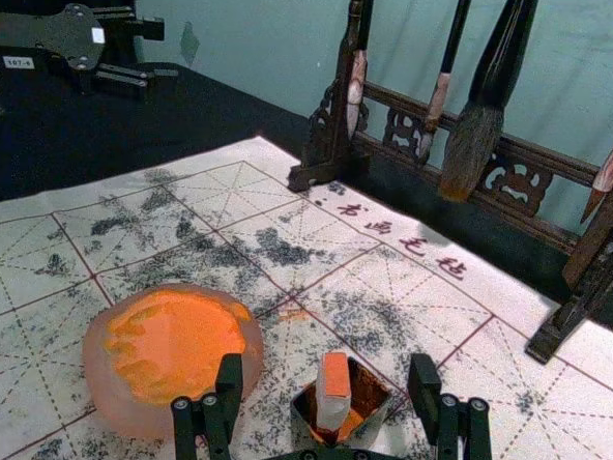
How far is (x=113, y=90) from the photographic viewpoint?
30.6 cm

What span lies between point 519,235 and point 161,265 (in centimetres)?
30.4

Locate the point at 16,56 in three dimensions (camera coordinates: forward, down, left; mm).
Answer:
(291, -124, 207)

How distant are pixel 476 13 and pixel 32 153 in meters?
0.467

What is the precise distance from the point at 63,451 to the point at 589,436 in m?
0.264

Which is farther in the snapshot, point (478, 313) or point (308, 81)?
point (308, 81)

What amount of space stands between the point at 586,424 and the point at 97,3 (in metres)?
0.972

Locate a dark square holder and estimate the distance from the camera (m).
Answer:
[368, 387], 0.185 m

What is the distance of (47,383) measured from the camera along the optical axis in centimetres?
21.5

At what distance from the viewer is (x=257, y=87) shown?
0.647 metres

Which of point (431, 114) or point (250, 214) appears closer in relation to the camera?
point (431, 114)

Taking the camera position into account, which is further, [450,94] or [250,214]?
[450,94]

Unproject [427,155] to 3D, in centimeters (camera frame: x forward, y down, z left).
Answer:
(32.7, -5.9, -9.7)

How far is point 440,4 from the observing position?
407mm

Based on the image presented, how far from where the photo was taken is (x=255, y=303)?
27.6 centimetres

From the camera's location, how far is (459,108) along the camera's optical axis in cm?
42.2

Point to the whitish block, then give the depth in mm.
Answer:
(336,404), 141 mm

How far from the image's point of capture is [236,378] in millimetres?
147

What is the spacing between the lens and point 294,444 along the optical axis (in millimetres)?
191
